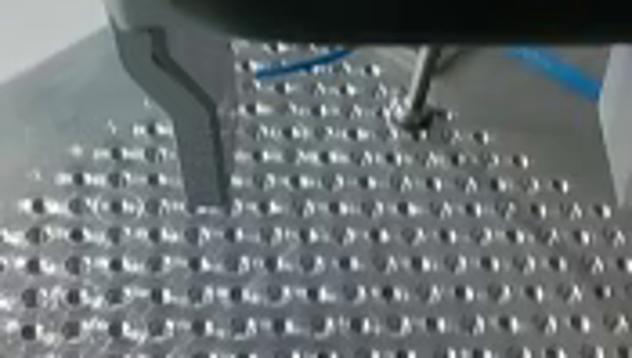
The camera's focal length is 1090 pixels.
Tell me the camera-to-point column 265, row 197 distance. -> 430 millimeters
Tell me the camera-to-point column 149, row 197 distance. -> 420 millimeters
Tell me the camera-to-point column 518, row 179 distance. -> 461 millimeters
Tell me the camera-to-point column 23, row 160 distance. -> 424 millimeters
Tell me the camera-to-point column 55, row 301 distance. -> 377 millimeters
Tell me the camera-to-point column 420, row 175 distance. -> 454 millimeters
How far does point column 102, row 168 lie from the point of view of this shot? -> 427 millimeters
